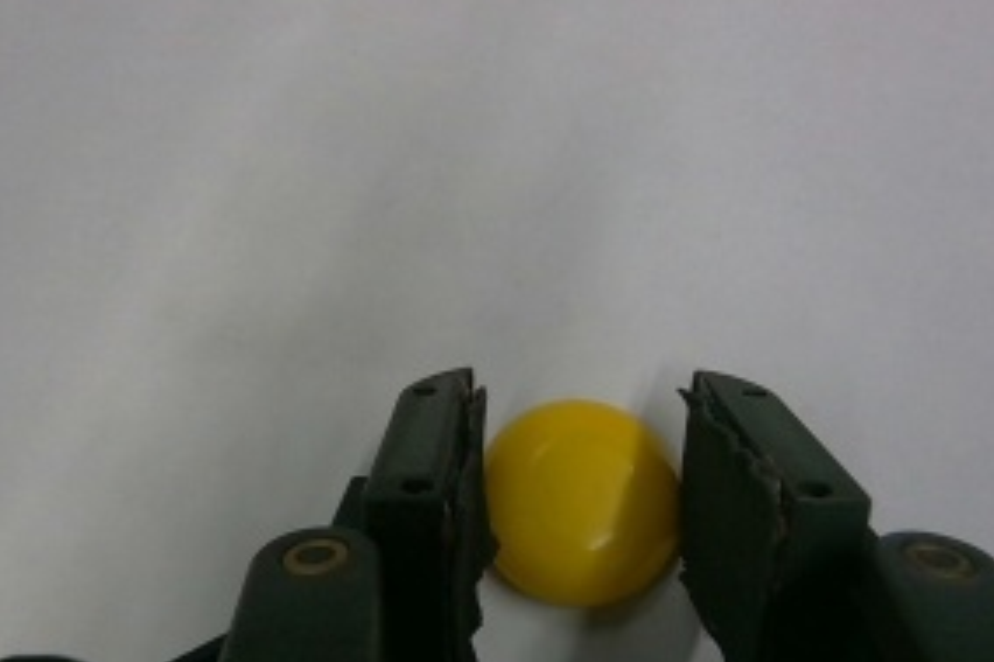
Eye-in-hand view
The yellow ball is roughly 2 cm across.
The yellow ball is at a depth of 9 cm.
